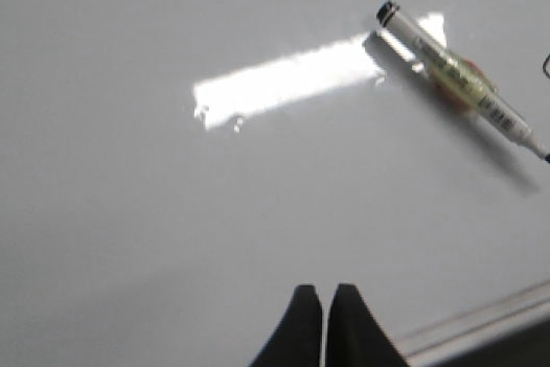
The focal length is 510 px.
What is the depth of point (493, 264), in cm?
30.5
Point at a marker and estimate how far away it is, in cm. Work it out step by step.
Pixel: (447, 68)
Opposite edges: (458, 99), (479, 72)
Size in the image = √((479 − 458)² + (99 − 72)²) = 34 px
Actual size ≈ 2.0 cm
Depth = focal length × actual size / size in the image = 510 × 2.0 / 34 = 30.0 cm
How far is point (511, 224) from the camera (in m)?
0.314
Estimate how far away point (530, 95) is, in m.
0.341
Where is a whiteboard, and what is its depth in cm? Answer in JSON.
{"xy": [156, 237], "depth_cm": 27.5}
